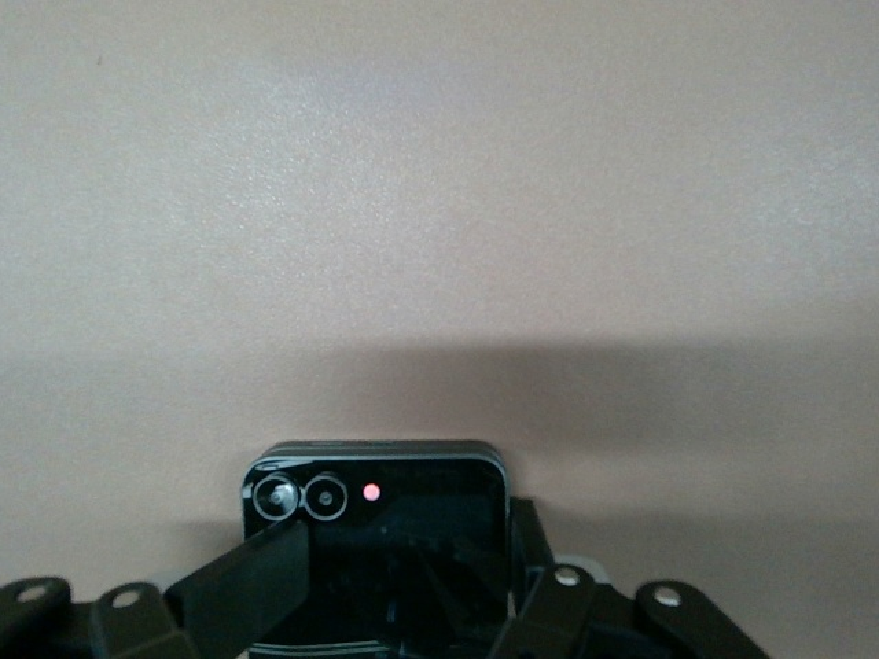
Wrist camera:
Operator: depth from camera for the black phone at pixel (375, 529)
Report lengths in centimetres. Don't use digits.
Robot: Fourteen centimetres
